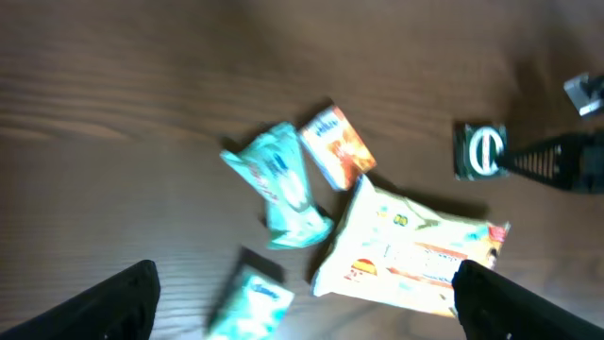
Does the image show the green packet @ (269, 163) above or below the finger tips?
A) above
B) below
A
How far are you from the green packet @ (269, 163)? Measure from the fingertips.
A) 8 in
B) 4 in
A
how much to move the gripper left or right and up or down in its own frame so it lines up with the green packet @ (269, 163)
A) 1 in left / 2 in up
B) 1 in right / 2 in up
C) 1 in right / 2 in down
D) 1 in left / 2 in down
D
